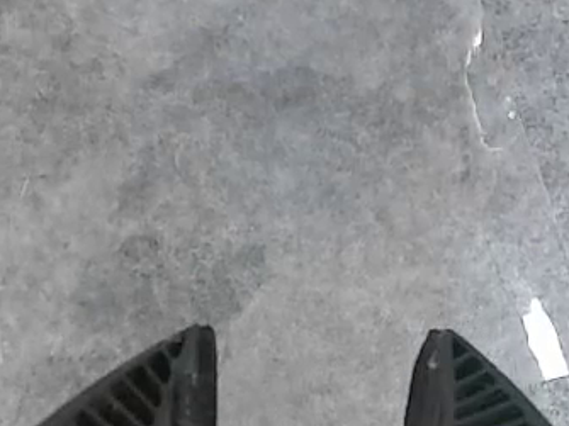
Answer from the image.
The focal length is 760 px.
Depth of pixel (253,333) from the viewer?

22.8 centimetres

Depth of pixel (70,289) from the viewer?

22.1 centimetres

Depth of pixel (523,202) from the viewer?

23.8 centimetres

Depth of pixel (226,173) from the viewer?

22.6 centimetres

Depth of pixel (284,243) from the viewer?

22.9 centimetres

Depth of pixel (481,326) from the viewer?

23.7 centimetres

